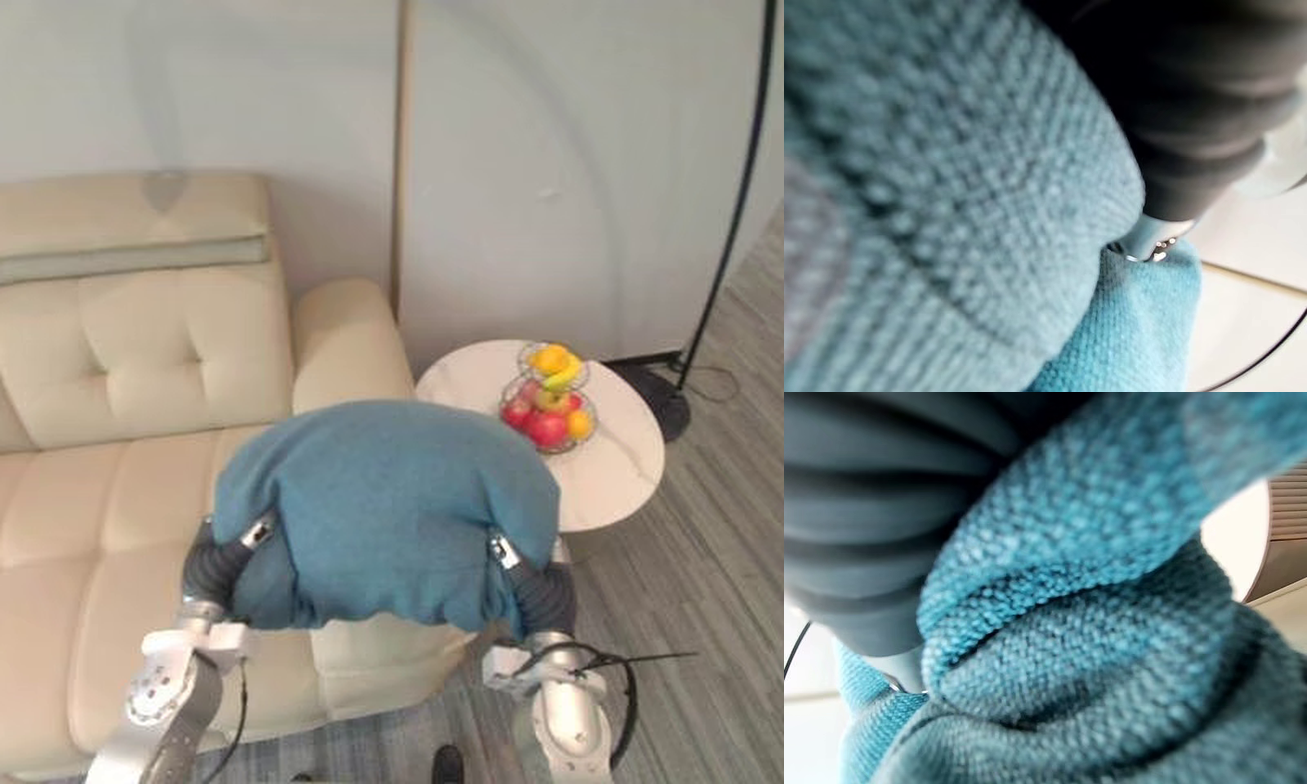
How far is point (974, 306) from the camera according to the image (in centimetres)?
5.2

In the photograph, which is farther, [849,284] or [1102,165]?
[1102,165]

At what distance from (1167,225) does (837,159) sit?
3.41 inches

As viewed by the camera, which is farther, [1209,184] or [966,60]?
[1209,184]

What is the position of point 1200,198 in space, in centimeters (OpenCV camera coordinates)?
(4.6, -0.1, 7.8)

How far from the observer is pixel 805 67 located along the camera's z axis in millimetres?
36

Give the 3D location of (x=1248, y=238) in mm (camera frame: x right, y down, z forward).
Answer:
(505, 95, 649)

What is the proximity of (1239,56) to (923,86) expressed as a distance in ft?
0.202

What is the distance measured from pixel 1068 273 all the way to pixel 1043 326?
0.052ft

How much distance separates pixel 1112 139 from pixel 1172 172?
2.0 centimetres

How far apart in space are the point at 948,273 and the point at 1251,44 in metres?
0.074

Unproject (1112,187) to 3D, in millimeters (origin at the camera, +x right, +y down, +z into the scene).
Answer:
(17, -4, 72)

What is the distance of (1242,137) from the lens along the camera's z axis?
65 mm

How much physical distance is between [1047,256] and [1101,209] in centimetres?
2.1

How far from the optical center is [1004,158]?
2.03 inches

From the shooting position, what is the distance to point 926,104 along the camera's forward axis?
0.145ft

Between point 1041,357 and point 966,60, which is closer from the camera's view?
point 966,60

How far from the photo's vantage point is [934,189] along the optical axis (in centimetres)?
4.6

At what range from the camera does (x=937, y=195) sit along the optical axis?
46 millimetres

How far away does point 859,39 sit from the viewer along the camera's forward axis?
1.53 inches

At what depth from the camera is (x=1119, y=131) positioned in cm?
6.3
